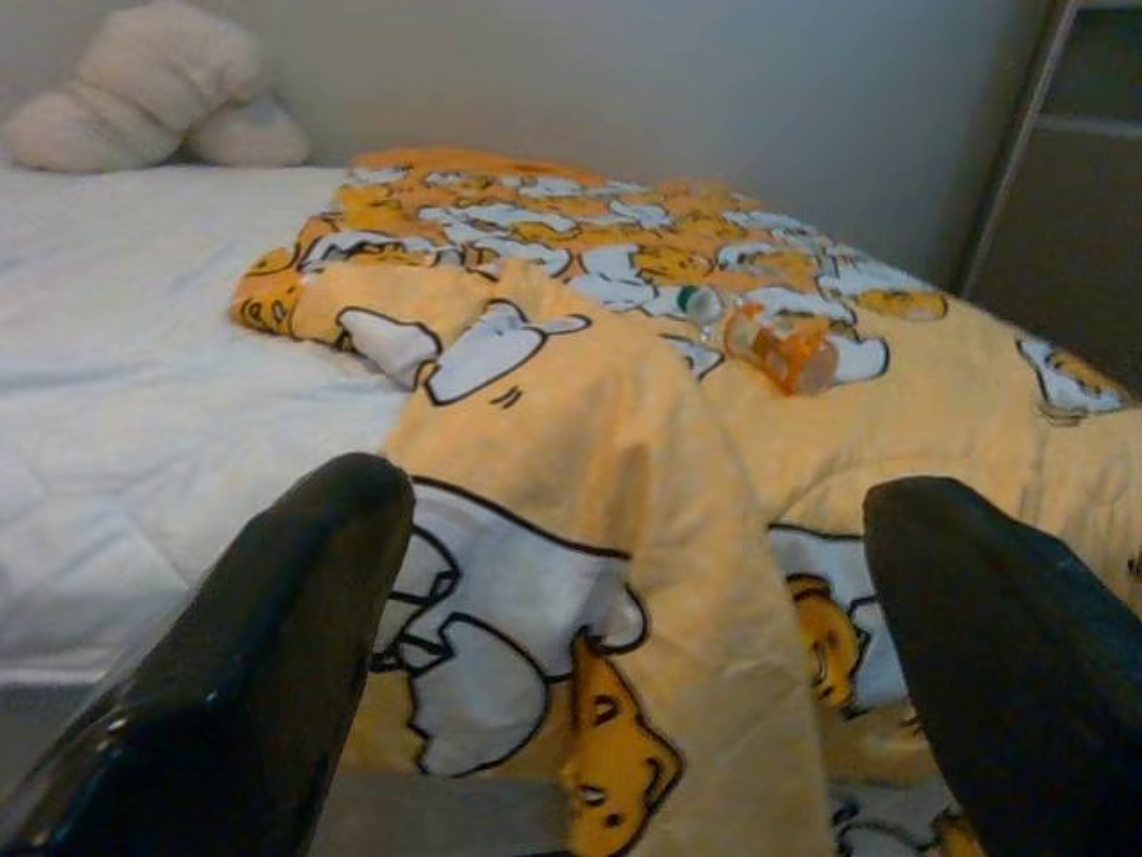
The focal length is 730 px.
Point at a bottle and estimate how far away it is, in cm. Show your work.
Position in the image: (787, 347)
Opposite edges: (724, 337), (837, 363)
Size in the image = √((837 - 724)² + (363 - 337)²) = 116 px
Real size ≈ 10.5 cm
Distance = focal length × real size / size in the image = 730 × 10.5 / 116 = 66.1 cm
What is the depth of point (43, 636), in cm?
43.3
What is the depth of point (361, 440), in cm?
51.6
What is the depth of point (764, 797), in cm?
46.1
